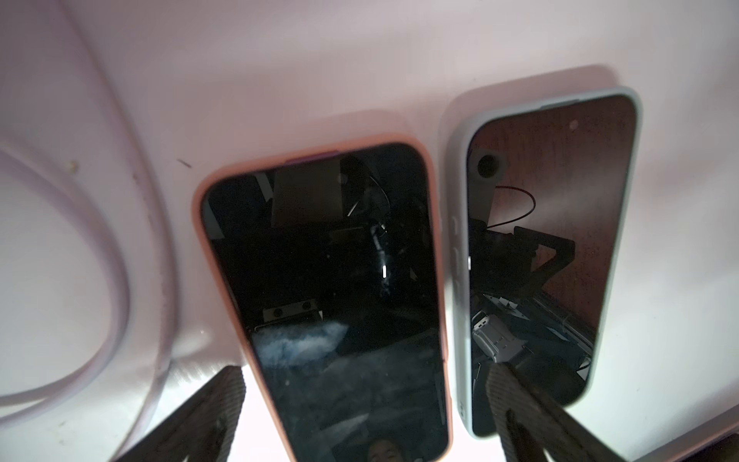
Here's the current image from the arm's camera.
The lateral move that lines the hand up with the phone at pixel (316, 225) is 17 millimeters to the left.
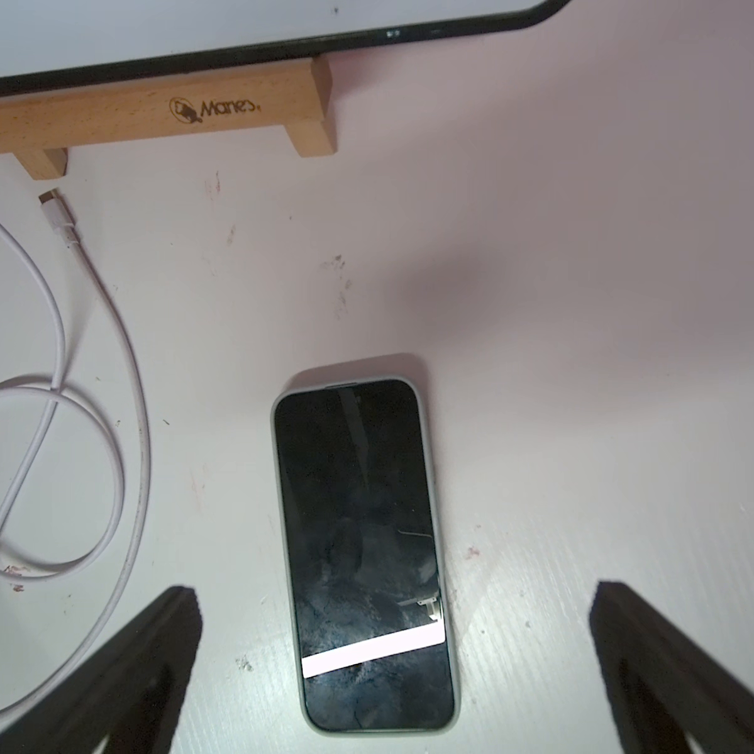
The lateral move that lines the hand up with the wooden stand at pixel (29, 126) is 155 millimeters to the left.
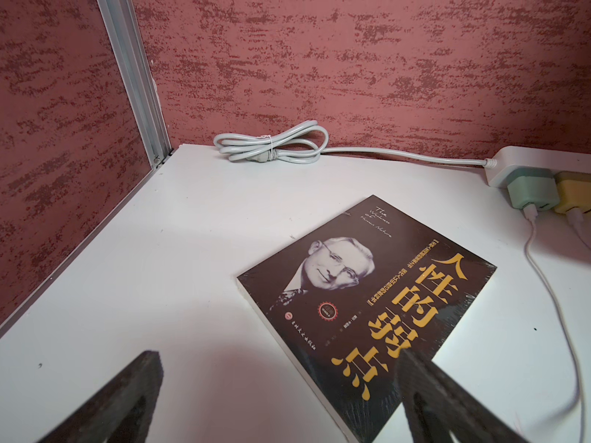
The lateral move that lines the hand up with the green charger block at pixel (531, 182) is 323 millimeters to the right.
